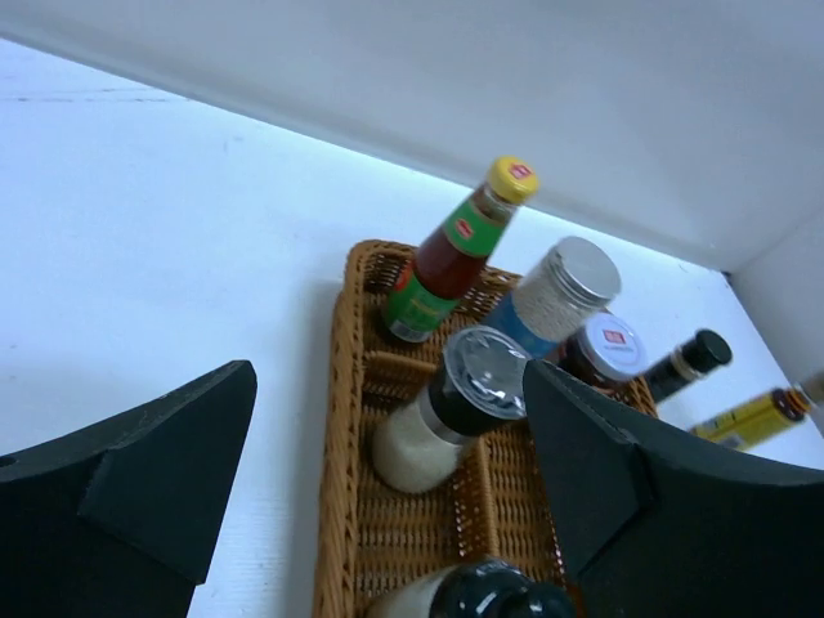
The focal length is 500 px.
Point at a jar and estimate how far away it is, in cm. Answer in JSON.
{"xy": [473, 393], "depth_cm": 27.4}
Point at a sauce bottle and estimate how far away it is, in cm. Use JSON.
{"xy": [444, 267], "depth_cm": 36.4}
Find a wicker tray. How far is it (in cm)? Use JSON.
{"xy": [384, 537], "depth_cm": 34.0}
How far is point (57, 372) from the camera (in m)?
0.325
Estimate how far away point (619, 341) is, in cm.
42.0
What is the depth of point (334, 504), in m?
0.292
